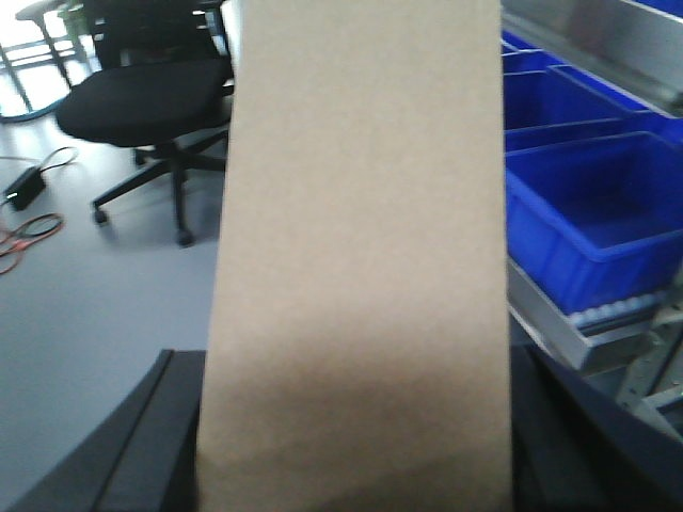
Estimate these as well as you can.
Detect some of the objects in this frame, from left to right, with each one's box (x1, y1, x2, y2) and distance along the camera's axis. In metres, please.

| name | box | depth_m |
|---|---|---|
| black power adapter | [4, 166, 46, 211] | 1.961 |
| black office chair | [55, 0, 234, 246] | 1.712 |
| blue plastic bin | [504, 69, 630, 151] | 1.490 |
| blue plastic bin | [506, 133, 683, 314] | 1.201 |

